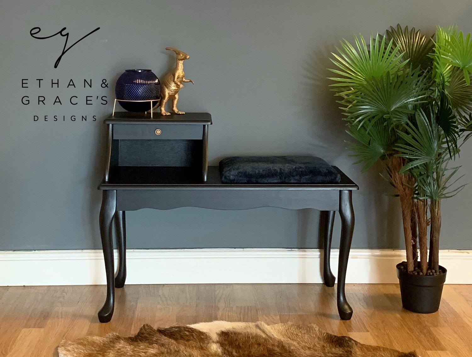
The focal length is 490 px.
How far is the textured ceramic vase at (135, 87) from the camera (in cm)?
233.0
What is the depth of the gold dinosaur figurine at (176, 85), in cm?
239.3
